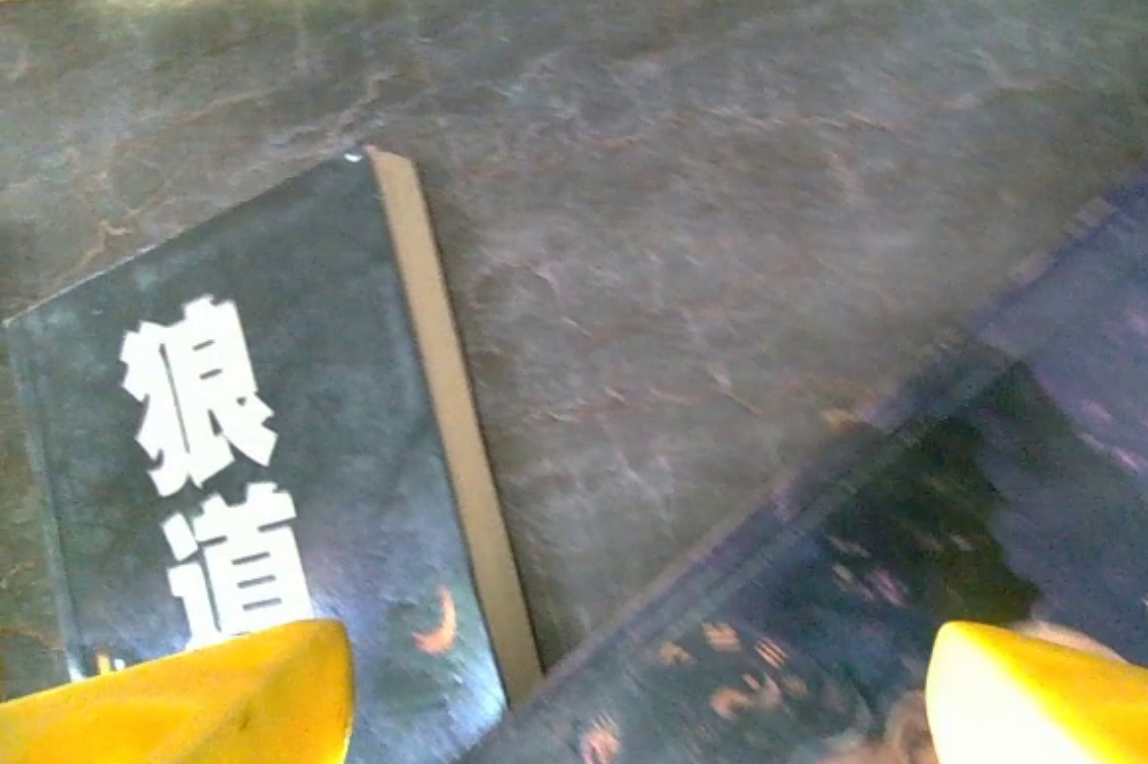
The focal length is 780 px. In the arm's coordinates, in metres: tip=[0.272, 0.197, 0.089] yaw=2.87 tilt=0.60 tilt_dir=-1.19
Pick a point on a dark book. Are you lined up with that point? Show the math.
Dark book: pixel (247, 403)
Going straight down, the gripper lands at: (742, 572)
Error right in the picture ≈ -0.127 m
Error up in the picture ≈ 0.028 m
Picture right, in the arm's axes = (cos(yaw), sin(yaw)) = (cos(2.87), sin(2.87)) = (-0.963, 0.268)
Picture up, in the arm's axes = (-sin(yaw), cos(yaw)) = (-0.268, -0.963)
Move = error right × picture right + error up × picture up = -0.127 × (-0.963, 0.268) + 0.028 × (-0.268, -0.963) = (0.115, -0.061) m
Goal = tip + move = (0.272, 0.197) + (0.115, -0.061) = (0.387, 0.136) m
Length of the move = √(0.115² + (-0.061)²) = 0.130 m
Lined up (within 0.02 m)? 0.130 ≥ 0.02, so no
